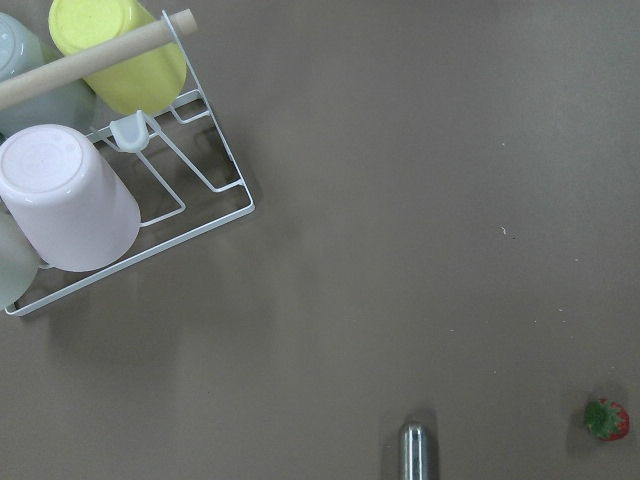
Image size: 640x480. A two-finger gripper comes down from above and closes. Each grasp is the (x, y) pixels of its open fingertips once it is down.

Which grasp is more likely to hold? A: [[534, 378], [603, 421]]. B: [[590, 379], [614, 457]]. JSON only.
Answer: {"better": "B", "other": "finger_hits_object"}

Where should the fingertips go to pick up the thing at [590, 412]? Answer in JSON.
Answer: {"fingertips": [[568, 417], [631, 419]]}

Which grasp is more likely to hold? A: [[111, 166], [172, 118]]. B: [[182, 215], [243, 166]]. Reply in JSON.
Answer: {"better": "A", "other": "misses"}

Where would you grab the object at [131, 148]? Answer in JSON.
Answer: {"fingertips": [[105, 161], [183, 122]]}

